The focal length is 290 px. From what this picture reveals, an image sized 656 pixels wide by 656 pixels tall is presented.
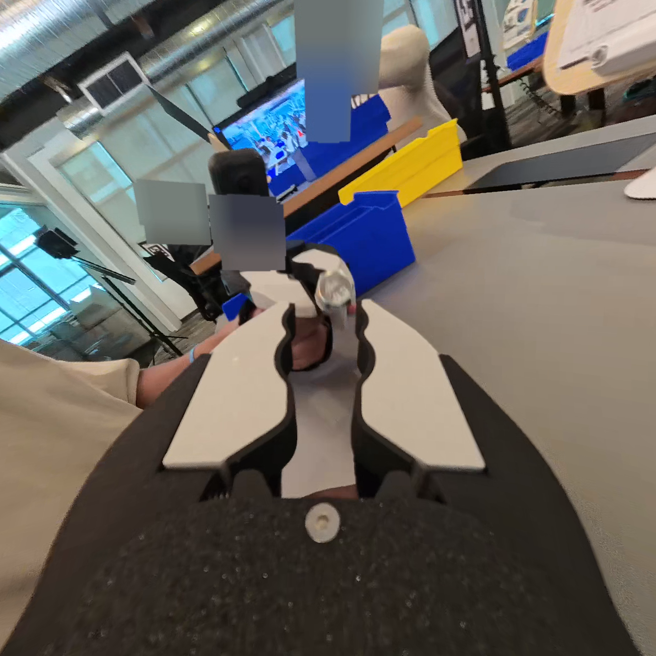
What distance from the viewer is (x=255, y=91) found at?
3153 mm

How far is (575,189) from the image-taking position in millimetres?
350

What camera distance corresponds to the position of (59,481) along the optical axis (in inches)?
10.26

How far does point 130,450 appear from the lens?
0.065m

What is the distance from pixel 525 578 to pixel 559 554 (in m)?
0.011

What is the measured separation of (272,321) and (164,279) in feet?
17.787

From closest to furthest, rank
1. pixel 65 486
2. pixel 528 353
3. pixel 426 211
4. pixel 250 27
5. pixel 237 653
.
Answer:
pixel 237 653
pixel 528 353
pixel 65 486
pixel 426 211
pixel 250 27

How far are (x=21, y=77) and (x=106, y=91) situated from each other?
3.594 ft

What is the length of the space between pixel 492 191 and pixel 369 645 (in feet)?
2.009

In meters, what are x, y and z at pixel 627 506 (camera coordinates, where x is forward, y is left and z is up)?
(0.127, -0.131, -0.078)

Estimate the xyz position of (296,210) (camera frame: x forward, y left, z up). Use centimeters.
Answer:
(78.7, 8.7, 32.7)

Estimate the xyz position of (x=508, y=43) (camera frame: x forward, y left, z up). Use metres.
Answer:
(2.443, -1.562, 2.464)

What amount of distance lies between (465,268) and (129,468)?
0.362 m

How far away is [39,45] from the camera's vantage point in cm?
218.7

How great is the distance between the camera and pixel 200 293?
2323 mm

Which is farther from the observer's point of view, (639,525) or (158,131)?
(158,131)

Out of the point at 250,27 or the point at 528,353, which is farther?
the point at 250,27

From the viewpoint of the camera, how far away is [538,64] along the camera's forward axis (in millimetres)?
1886

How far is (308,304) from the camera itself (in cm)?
16.4

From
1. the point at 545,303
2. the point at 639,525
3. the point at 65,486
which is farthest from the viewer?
the point at 65,486

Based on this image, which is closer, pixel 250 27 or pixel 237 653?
pixel 237 653

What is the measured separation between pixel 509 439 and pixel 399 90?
1230 mm

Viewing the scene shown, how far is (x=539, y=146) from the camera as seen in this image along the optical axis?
0.530 meters
